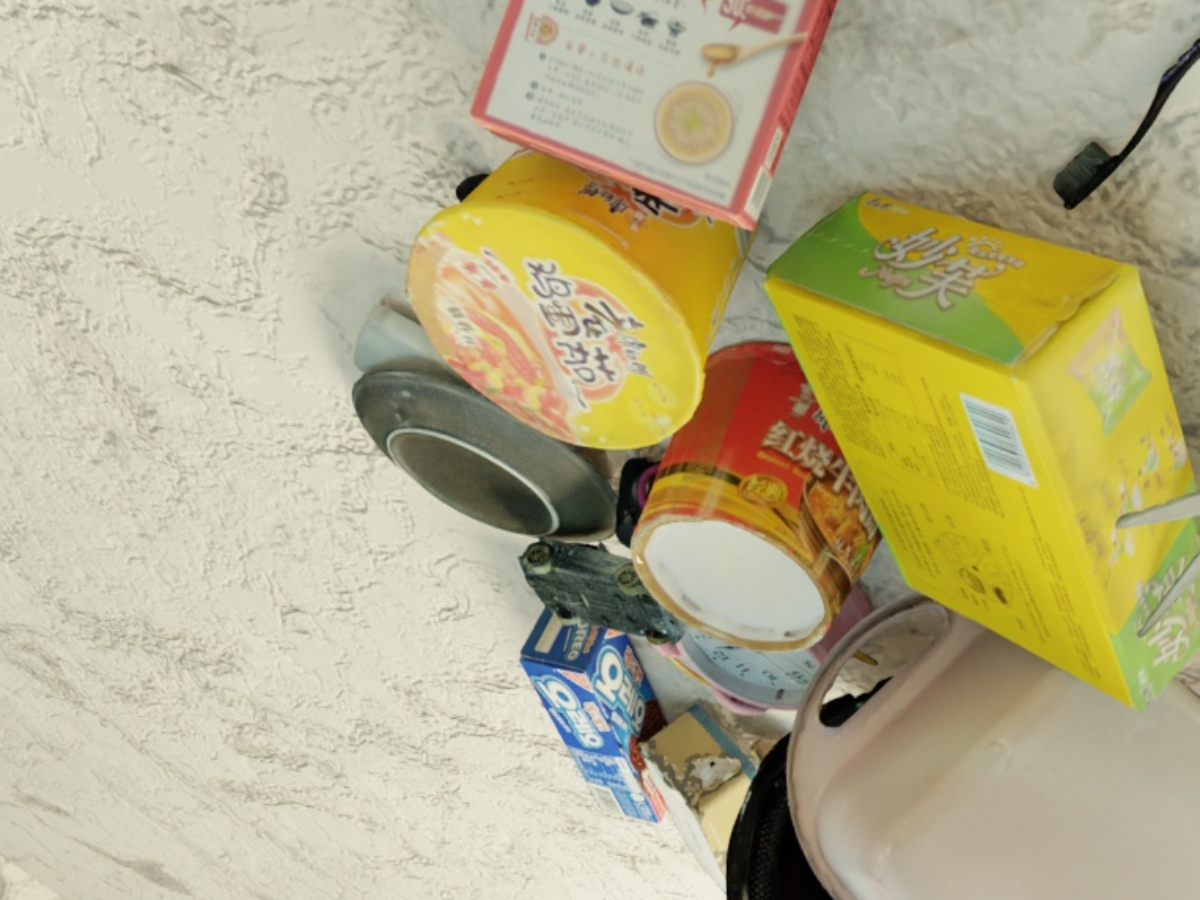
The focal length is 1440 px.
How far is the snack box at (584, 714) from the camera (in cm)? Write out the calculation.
Edges: (546, 609), (659, 822)
Physical size ≈ 17.6 cm
Apparent size = √((659 - 546)² + (822 - 609)²) = 241 px
Depth = focal length × physical size / apparent size = 1440 × 17.6 / 241 = 105.2 cm
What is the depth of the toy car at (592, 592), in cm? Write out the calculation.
Edges: (527, 583), (681, 623)
Physical size ≈ 9.4 cm
Apparent size = √((681 - 527)² + (623 - 583)²) = 159 px
Depth = focal length × physical size / apparent size = 1440 × 9.4 / 159 = 85.1 cm
